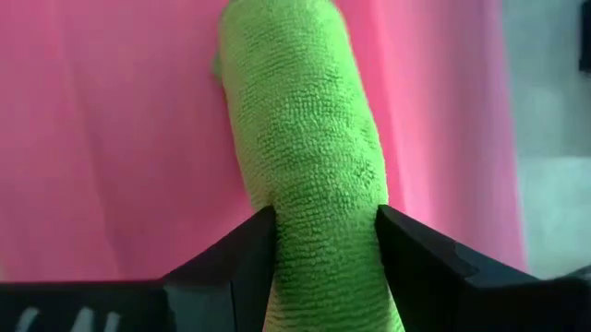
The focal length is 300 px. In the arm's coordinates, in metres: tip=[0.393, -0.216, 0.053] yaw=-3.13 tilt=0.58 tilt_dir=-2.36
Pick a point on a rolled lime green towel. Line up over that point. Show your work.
Rolled lime green towel: at (305, 158)
Where the gripper would land: (324, 217)
Error right in the image ≈ -0.012 m
Error up in the image ≈ 0.021 m
Image right, in the arm's axes = (cos(yaw), sin(yaw)) = (cos(-3.13), sin(-3.13)) = (-1.000, -0.012)
Image up, in the arm's axes = (-sin(yaw), cos(yaw)) = (0.012, -1.000)
Move = error right × image right + error up × image up = -0.012 × (-1.000, -0.012) + 0.021 × (0.012, -1.000) = (0.012, -0.021) m
Target = tip + move = (0.393, -0.216) + (0.012, -0.021) = (0.405, -0.237) m
Length of the move = √(0.012² + (-0.021)²) = 0.024 m
Lined up already (within 0.02 m)? 0.024 ≥ 0.02, so no
